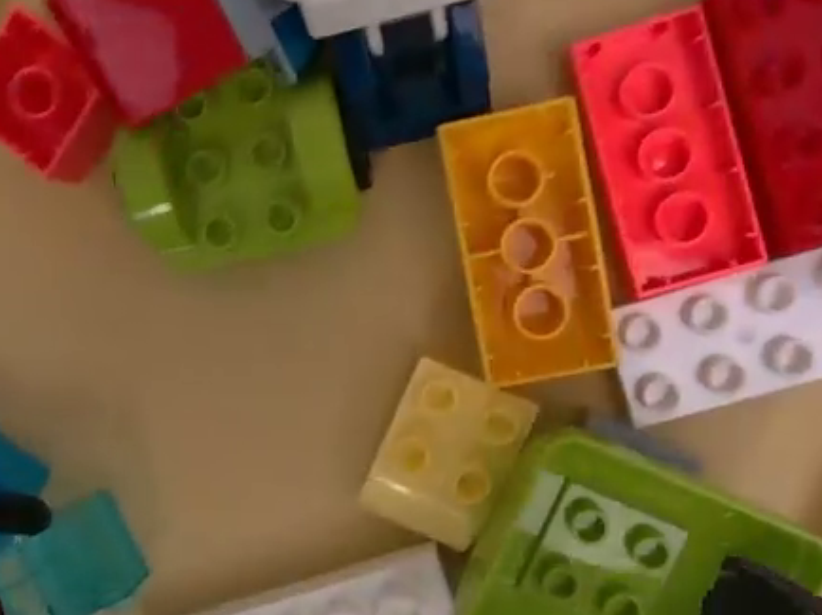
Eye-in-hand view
1. Taking x to grow rightward, would the offset dx = x_centre - x_object for the studs-up white brick at (792, 322) be negative or positive?
negative
2. If pixels are streamed from the bottom row upward, does the orange-yellow brick at (514, 163) arrive after the black propeller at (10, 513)?
yes
3. Which edge of the photo, left or right, is the black propeller farther from?
right
4. From the camera's view, is it untrue that the studs-up white brick at (792, 322) is not to the right of the black propeller?
yes
5. If the photo were a map with north at the top, would the orange-yellow brick at (514, 163) be north of the studs-up white brick at (792, 322)?
yes
